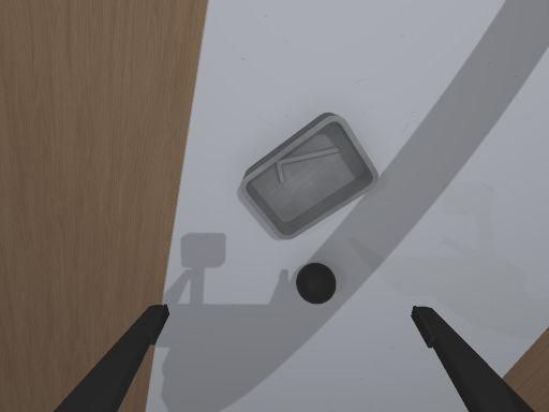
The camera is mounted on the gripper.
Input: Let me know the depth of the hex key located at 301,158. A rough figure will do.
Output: 34 cm
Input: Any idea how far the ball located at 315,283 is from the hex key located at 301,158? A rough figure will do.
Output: 16 cm
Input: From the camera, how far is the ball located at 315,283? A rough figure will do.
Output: 36 cm
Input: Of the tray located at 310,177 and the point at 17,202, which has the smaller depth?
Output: the tray located at 310,177
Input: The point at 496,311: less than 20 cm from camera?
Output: no
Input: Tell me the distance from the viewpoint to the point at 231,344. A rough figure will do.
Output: 48 cm
